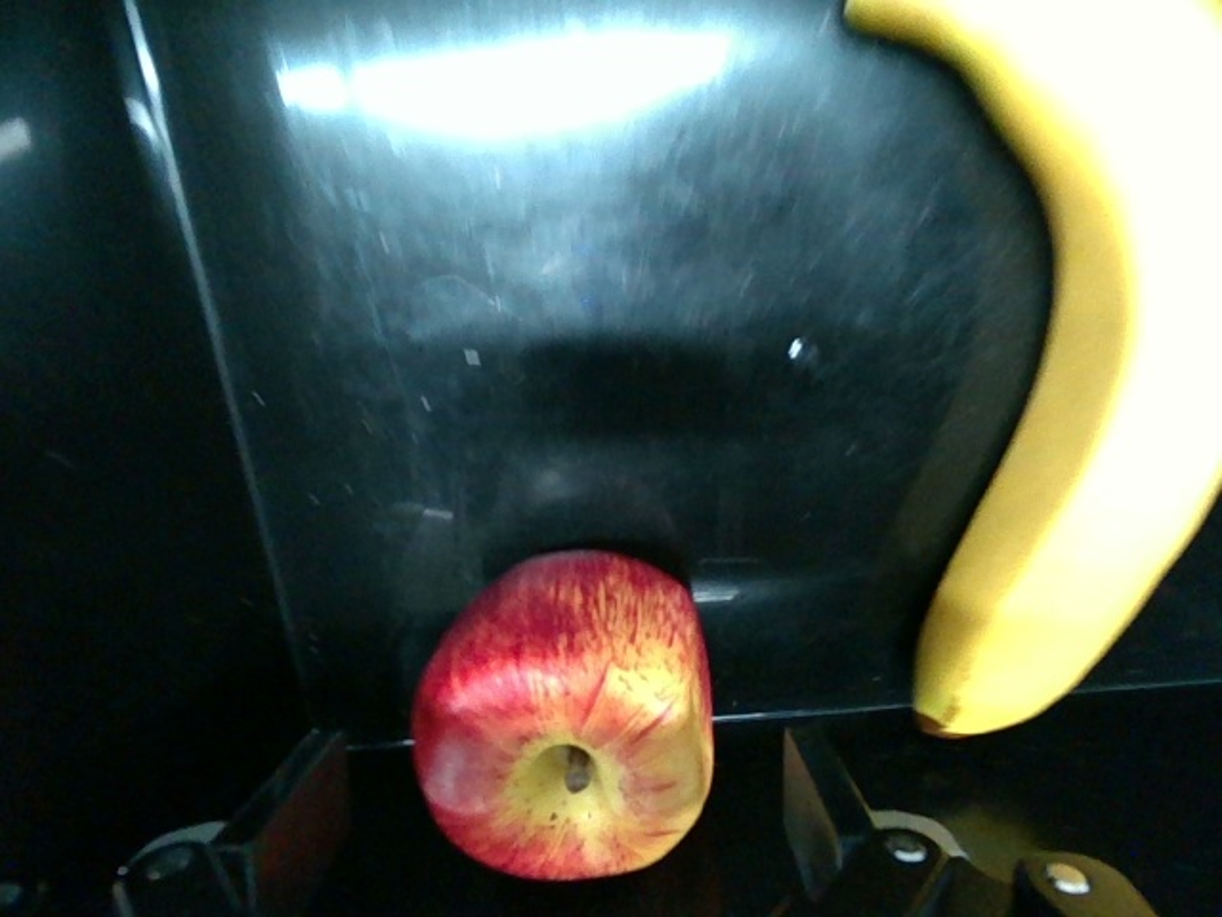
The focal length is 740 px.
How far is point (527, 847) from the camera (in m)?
0.163
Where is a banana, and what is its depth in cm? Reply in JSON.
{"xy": [1100, 90], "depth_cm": 14.2}
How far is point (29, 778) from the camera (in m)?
0.133
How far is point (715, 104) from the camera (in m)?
0.167
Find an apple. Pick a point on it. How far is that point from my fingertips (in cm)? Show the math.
Where the fingertips would meet: at (570, 746), depth ≈ 16.4 cm
Apple: at (562, 707), depth ≈ 15.1 cm
Ahead = object depth - fingertip depth = 15.1 - 16.4 = -1.3 cm
Right of the fingertips ≈ -0.1 cm
Down from the fingertips ≈ -1.3 cm
Distance = √(ahead² + right² + down²) = √((-1.3)² + (-0.1)² + (-1.3)²) = 1.8 cm
